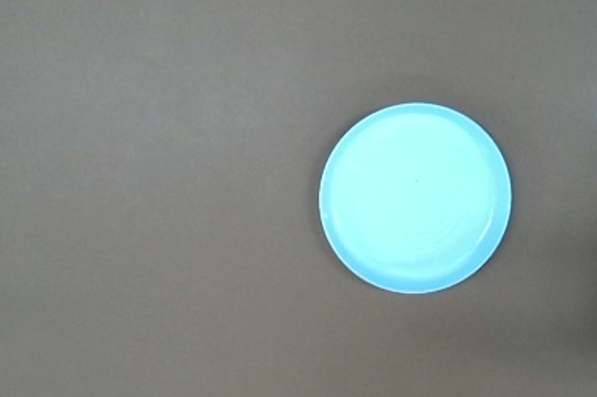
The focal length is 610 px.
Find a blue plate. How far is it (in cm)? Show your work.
Position in the image: (415, 190)
Edge pixels: (319, 198), (511, 198)
Span in the image = 511 - 319 = 192 px
Real span: about 18.6 cm
Distance = focal length * real span / span in the image = 610 * 18.6 / 192 = 59.1 cm
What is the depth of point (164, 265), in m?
0.642
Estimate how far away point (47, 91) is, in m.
0.619
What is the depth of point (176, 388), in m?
0.665
